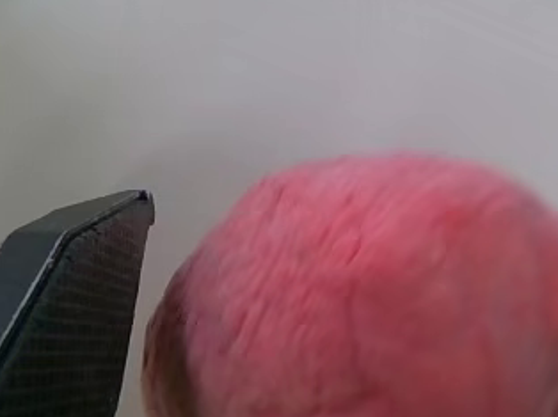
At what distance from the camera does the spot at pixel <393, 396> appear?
The distance from the camera to the spot at pixel <393, 396> comes out to 2.6 inches.
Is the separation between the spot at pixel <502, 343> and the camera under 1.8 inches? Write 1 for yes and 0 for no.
0
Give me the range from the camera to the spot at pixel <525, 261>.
The depth of the spot at pixel <525, 261> is 3.0 inches.
